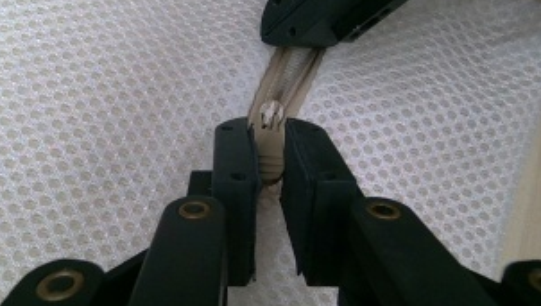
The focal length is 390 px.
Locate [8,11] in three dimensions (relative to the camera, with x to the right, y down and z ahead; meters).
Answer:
(-0.086, -0.046, 0.120)

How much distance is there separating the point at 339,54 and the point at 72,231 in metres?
0.102

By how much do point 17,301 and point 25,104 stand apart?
0.087 m

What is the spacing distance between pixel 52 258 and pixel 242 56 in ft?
0.276

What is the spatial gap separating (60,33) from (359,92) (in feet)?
0.329

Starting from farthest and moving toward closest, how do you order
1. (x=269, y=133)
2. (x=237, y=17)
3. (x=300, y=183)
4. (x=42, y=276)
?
1. (x=237, y=17)
2. (x=269, y=133)
3. (x=300, y=183)
4. (x=42, y=276)

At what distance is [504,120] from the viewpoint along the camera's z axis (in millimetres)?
138

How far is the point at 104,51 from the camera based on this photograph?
0.122 meters

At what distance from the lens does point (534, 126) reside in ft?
0.460

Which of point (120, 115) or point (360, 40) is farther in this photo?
point (360, 40)

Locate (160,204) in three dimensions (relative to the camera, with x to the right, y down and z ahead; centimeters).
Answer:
(-3.2, 1.5, 11.2)

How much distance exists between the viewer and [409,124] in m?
0.131

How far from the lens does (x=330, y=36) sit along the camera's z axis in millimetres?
117

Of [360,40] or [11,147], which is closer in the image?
[11,147]

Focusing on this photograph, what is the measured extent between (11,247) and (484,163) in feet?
0.483

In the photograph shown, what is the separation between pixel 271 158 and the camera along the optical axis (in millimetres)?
104

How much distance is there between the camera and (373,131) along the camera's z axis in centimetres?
12.8

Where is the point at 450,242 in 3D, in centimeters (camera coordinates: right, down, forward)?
(5.5, 2.7, 12.4)

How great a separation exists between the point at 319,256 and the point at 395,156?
6.7 cm

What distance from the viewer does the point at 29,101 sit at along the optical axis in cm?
11.4

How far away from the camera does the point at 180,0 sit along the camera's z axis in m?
0.131

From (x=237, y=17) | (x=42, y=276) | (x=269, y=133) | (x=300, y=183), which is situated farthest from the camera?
(x=237, y=17)
